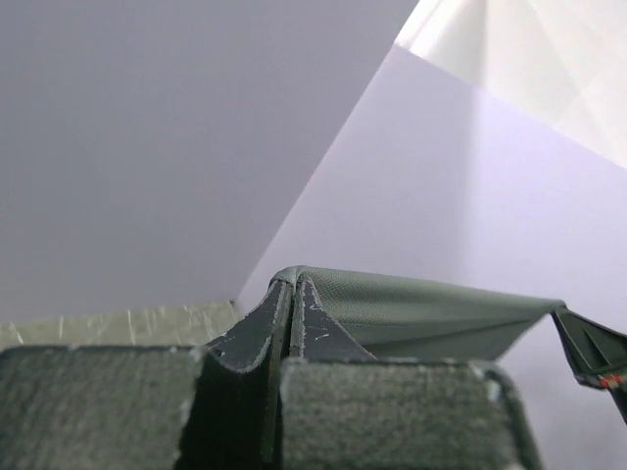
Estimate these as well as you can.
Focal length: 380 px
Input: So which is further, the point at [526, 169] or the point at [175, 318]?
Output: the point at [175, 318]
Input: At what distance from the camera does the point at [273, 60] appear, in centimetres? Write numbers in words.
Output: seventy-six centimetres
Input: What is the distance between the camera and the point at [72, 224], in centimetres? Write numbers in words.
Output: seventy-one centimetres
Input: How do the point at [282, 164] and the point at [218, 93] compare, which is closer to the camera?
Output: the point at [218, 93]
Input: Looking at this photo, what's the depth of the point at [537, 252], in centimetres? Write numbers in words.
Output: seventy-three centimetres
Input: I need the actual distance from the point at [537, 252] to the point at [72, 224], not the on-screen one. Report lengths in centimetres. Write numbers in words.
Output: eighty-eight centimetres
